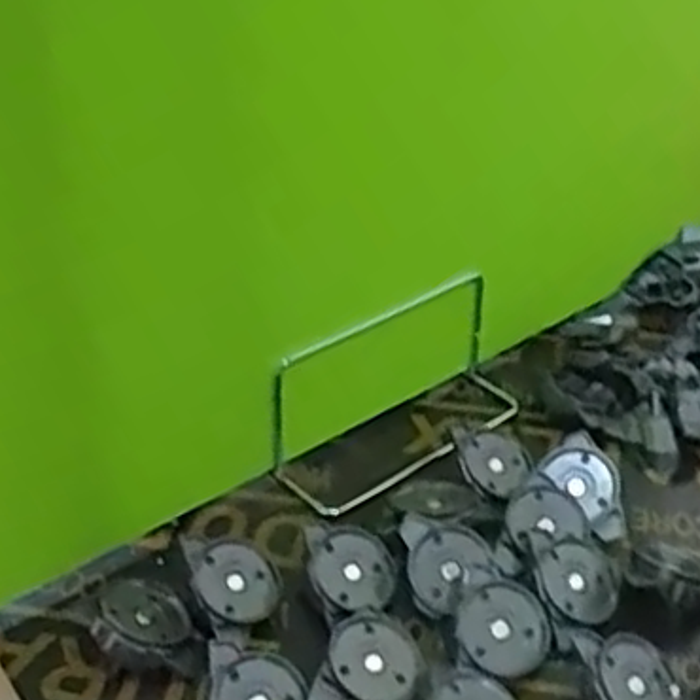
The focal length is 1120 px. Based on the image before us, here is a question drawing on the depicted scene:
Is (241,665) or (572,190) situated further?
(572,190)

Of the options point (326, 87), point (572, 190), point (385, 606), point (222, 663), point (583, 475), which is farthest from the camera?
point (572, 190)

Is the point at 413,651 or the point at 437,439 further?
the point at 437,439

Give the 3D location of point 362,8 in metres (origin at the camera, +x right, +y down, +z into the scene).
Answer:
(0.004, -0.119, 0.397)

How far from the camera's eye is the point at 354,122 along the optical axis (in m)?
0.47

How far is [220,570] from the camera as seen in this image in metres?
0.52

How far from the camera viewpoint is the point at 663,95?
2.059ft

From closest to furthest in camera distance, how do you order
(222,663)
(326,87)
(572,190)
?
(326,87) → (222,663) → (572,190)

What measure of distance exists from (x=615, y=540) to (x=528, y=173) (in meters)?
0.20

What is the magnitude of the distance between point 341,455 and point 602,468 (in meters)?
0.14

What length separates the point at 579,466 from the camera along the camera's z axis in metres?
0.58

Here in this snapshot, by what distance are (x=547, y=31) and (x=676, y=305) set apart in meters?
0.25

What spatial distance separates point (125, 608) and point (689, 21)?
1.364 feet

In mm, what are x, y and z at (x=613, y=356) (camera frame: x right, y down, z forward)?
(155, 4, 652)

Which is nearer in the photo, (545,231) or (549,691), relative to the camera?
(549,691)

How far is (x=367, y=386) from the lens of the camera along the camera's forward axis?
0.64 m

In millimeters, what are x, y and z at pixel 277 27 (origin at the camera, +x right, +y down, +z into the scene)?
(-23, -102, 360)

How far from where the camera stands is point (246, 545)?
53.9 centimetres

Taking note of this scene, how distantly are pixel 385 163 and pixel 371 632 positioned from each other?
0.692 feet

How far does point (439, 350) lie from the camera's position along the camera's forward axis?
0.64 m

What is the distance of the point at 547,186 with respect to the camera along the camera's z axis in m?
0.62

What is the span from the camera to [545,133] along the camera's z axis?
586mm

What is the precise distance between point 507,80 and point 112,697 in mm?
333
